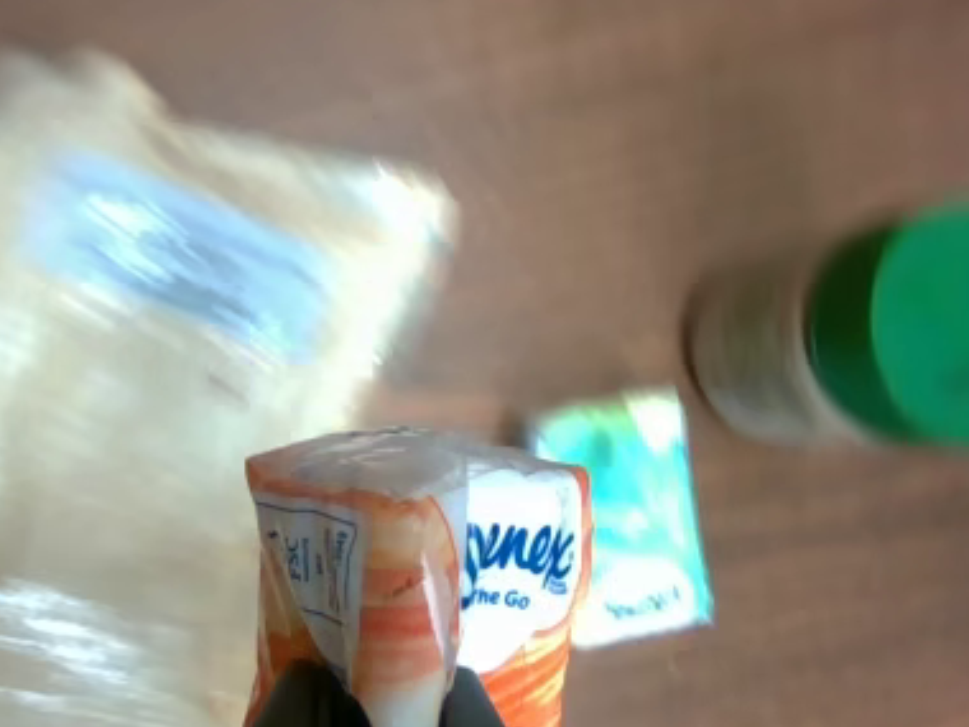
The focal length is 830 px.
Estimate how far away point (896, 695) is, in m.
0.31
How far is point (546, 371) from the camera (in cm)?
28.1
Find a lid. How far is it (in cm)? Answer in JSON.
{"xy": [942, 299], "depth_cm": 21.3}
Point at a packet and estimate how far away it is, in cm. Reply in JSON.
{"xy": [427, 529], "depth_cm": 8.3}
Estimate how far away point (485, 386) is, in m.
0.28
